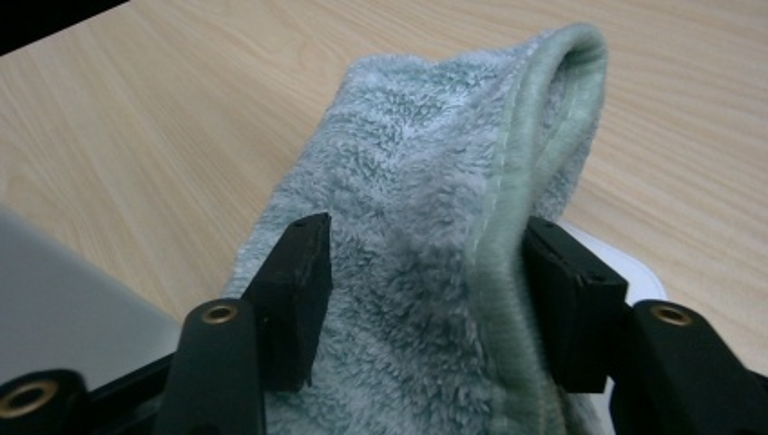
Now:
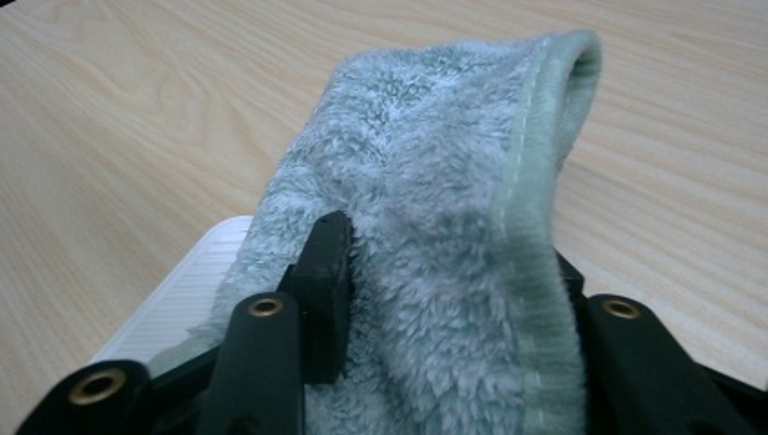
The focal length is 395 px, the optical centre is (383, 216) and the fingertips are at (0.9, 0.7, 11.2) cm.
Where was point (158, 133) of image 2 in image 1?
[302, 86]
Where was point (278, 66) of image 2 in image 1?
[400, 40]
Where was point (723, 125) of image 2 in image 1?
out of view
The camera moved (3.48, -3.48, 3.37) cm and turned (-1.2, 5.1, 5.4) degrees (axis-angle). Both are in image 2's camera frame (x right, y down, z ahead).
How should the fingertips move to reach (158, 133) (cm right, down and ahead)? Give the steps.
Match in image 1: (302, 86)
Lens distortion: small
With the camera's turn undone = (302, 86) rotated by (1.2, -5.1, -5.4) degrees = (251, 84)
Parallax in x = 251 - 158 = 93 px
Pixels from centre = 251 - 383 = -132 px
Depth = (focal length × move right - pixels from centre × move ahead) / parallax = (395 × 3.48 - (-132) × 3.37) / 93 = (1374.6 - (-444.84)) / 93 = 1819.44 / 93 = 19.6 cm
Right of the camera ≈ -11.3 cm
Down from the camera ≈ -4.2 cm
Offset = (right, down, depth) - fingertips = (-11.3, -4.2, 19.6) - (0.9, 0.7, 11.2) = (-12.2, -4.9, 8.4) cm
If I closed now, would that point be between the fingertips? no
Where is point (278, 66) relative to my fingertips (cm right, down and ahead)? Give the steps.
Match in image 1: (400, 40)
Lens distortion: small
With the camera's turn undone = (400, 40) rotated by (1.2, -5.1, -5.4) degrees = (348, 30)
Parallax in x = 348 - 278 = 70 px
Pixels from centre = 348 - 383 = -35 px
Depth = (focal length × move right - pixels from centre × move ahead) / parallax = (395 × 3.48 - (-35) × 3.37) / 70 = (1374.6 - (-117.95)) / 70 = 1492.55 / 70 = 21.3 cm
Right of the camera = (x - centre x) × depth / focal length = (278 - 383) × 21.3 / 395 = -5.7 cm
Down from the camera = (y - centre y) × depth / focal length = (66 - 216) × 21.3 / 395 = -8.1 cm
Offset = (right, down, depth) - fingertips = (-5.7, -8.1, 21.3) - (0.9, 0.7, 11.2) = (-6.6, -8.8, 10.1) cm
If I closed now, would that point be between the fingertips? no
